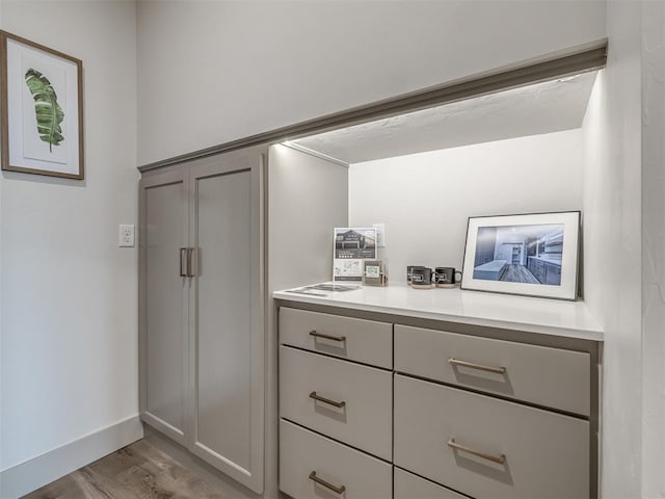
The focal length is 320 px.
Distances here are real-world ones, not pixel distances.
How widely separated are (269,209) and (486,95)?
89 cm

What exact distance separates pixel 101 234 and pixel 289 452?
1.53m

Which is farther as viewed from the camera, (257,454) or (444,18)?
(257,454)

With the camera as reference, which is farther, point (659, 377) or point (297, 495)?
point (297, 495)

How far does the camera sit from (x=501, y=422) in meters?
0.90

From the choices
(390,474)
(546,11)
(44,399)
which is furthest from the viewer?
(44,399)

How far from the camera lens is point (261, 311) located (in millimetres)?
1393

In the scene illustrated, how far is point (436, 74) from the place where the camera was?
39.0 inches

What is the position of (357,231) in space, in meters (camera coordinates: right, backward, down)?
(0.14, -1.72, -0.10)

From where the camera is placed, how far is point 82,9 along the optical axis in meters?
1.75

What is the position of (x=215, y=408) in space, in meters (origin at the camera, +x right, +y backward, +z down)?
(-0.56, -1.55, 0.76)

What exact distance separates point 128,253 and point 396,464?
181 centimetres

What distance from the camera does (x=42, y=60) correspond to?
5.25 ft

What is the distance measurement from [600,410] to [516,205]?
0.86 meters

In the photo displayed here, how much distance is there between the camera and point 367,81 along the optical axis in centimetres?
113

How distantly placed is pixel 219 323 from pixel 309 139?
95 centimetres

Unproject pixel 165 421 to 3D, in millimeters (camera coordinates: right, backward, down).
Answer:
(-922, -1795, 951)

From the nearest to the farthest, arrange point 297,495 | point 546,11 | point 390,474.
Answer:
point 546,11
point 390,474
point 297,495

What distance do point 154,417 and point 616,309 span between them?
7.10ft

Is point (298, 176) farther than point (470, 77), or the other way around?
point (298, 176)

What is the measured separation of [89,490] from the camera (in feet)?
5.13

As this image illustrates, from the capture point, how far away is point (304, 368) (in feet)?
4.29

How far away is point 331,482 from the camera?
1.22 metres
